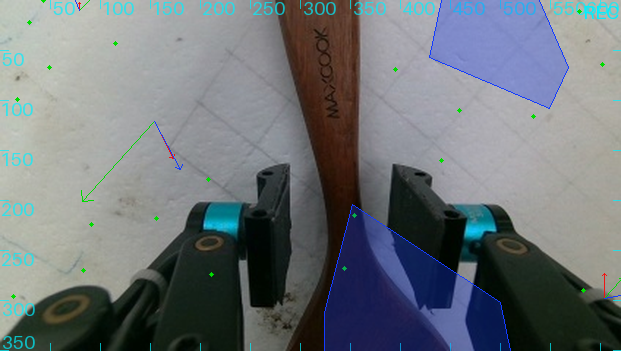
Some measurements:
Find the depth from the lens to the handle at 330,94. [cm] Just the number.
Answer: 8.0
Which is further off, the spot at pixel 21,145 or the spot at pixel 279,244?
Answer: spot at pixel 21,145
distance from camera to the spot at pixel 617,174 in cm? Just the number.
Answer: 10.9
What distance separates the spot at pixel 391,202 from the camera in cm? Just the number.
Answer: 9.4
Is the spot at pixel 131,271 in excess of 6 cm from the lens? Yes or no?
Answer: yes
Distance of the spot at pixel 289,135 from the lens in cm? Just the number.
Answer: 10.9
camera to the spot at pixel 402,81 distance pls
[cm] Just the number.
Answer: 10.4
